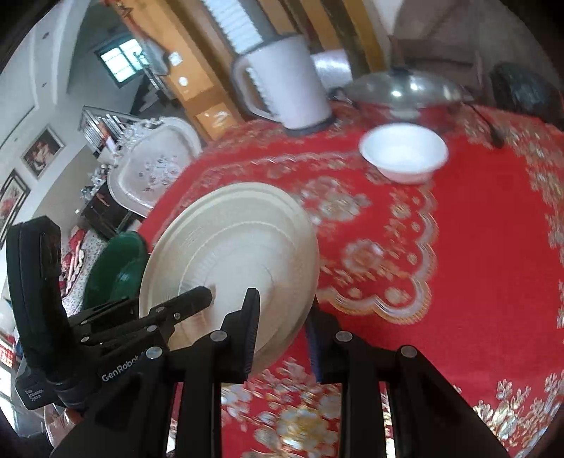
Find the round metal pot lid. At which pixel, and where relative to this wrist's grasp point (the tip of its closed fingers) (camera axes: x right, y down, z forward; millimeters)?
(405, 88), offset (283, -380, 214)

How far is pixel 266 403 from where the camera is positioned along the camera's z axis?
0.579 ft

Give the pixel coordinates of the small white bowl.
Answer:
(404, 151)

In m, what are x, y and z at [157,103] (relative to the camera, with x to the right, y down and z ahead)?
(-2.057, -2.285, 2.702)

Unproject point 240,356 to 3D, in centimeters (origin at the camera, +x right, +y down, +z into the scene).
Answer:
(-1.5, 4.4, 7.3)

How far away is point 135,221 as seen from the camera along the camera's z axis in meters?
2.739

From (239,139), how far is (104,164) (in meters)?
3.590

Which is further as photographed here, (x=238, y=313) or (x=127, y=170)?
(x=127, y=170)

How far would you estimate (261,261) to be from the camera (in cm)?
16.5

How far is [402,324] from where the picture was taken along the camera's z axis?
0.173 metres

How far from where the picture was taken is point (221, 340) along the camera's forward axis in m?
0.077

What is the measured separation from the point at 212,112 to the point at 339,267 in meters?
1.259

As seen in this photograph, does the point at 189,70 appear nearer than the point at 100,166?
Yes

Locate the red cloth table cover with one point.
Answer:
(475, 246)

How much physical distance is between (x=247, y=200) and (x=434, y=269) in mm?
200

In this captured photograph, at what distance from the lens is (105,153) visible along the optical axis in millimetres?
2379

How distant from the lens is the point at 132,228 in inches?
105.07

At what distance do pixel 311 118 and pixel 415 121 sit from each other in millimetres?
239

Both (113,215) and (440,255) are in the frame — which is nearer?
(440,255)

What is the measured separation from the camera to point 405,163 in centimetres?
28.1
